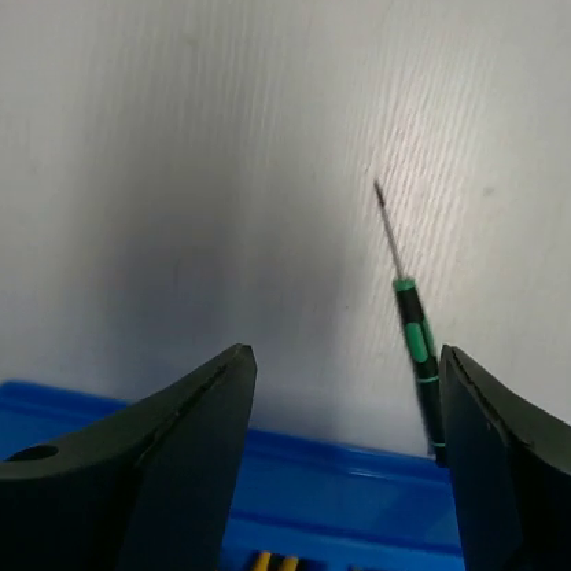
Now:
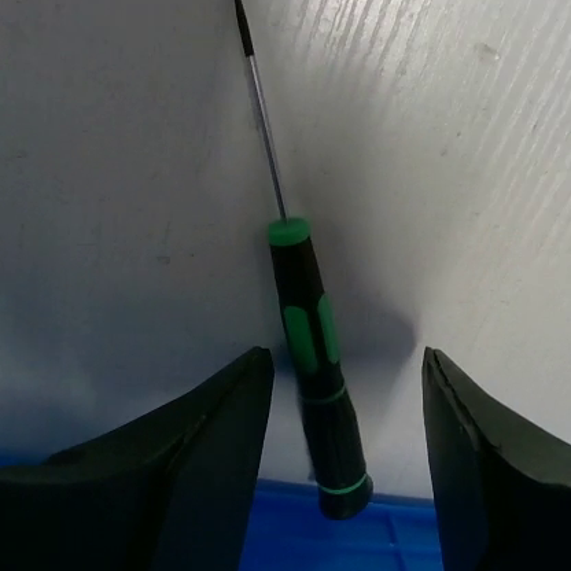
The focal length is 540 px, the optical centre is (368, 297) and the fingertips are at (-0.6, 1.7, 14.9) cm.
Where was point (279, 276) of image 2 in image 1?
[402, 306]
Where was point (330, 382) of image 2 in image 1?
[428, 364]
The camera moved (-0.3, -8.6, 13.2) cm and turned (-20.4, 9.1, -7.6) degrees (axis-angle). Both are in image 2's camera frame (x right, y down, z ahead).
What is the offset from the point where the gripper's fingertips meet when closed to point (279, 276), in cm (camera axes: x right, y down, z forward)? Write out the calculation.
Same point in image 1: (402, 306)
Lens distortion: small
Corrected for the turn = (402, 306) rotated by (20.4, -9.1, 7.6) degrees = (327, 105)
Shift in y = 105 - 276 = -171 px
Pixels from centre = 105 - 297 = -192 px
Depth = (focal length * move down - pixels from centre * move ahead) / shift = (540 * (-8.6) - (-192) * 13.2) / (-171) = (-4644 - (-2534.4)) / (-171) = -2109.6 / (-171) = 12.3 cm
Right of the camera = (x - centre x) * depth / focal length = (279 - 368) * 12.3 / 540 = -2.0 cm
Down from the camera = (y - centre y) * depth / focal length = (276 - 297) * 12.3 / 540 = -0.5 cm
From the fingertips = (right, down, depth) - fingertips = (-2.0, -0.5, 12.3) - (-0.6, 1.7, 14.9) = (-1.4, -2.2, -2.6) cm
Between the fingers? no
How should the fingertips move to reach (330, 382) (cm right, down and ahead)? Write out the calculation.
Same point in image 1: (428, 364)
Lens distortion: small
Corrected for the turn = (428, 364) rotated by (20.4, -9.1, 7.6) degrees = (345, 171)
Shift in y = 171 - 382 = -211 px
Pixels from centre = 171 - 297 = -126 px
Depth = (focal length * move down - pixels from centre * move ahead) / shift = (540 * (-8.6) - (-126) * 13.2) / (-211) = (-4644 - (-1663.2)) / (-211) = -2980.8 / (-211) = 14.1 cm
Right of the camera = (x - centre x) * depth / focal length = (330 - 368) * 14.1 / 540 = -1.0 cm
Down from the camera = (y - centre y) * depth / focal length = (382 - 297) * 14.1 / 540 = 2.2 cm
From the fingertips = (right, down, depth) - fingertips = (-1.0, 2.2, 14.1) - (-0.6, 1.7, 14.9) = (-0.4, 0.5, -0.8) cm
Between the fingers? yes
